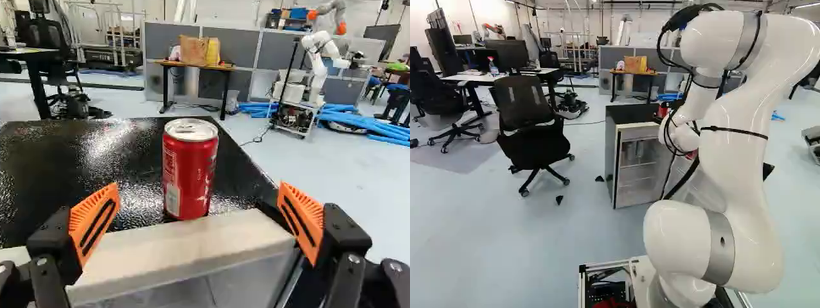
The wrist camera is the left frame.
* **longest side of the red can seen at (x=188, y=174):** 11.1 centimetres
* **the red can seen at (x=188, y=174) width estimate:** 5.3 centimetres
